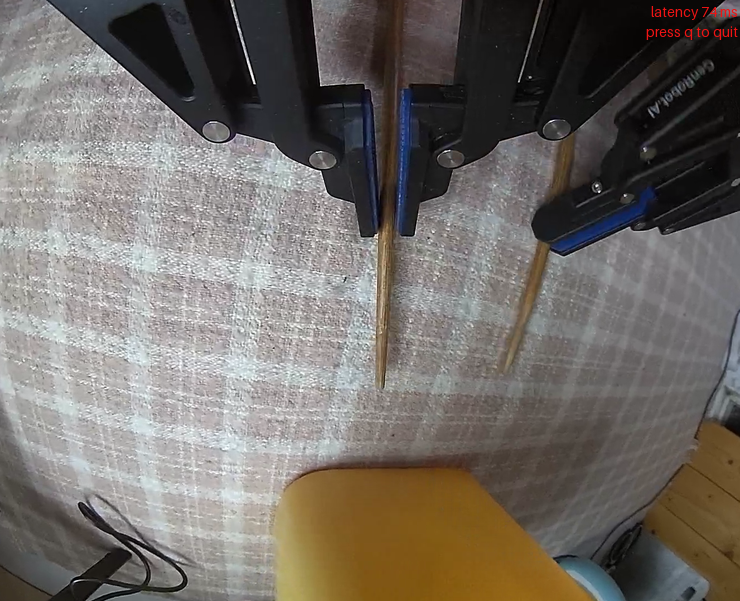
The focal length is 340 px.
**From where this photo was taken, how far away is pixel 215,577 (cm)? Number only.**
16.0

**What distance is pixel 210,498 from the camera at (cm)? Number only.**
14.4

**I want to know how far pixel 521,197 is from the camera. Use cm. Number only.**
14.6

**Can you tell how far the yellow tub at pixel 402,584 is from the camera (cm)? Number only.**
8.8

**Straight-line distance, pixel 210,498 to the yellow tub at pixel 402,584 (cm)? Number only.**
11.1

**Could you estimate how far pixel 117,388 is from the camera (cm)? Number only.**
11.9

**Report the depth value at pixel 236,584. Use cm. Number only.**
16.5

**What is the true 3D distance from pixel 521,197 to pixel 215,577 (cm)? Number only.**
29.8

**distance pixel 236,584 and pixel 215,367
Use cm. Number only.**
17.7

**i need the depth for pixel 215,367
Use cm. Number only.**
13.0

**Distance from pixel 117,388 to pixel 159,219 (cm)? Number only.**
7.7

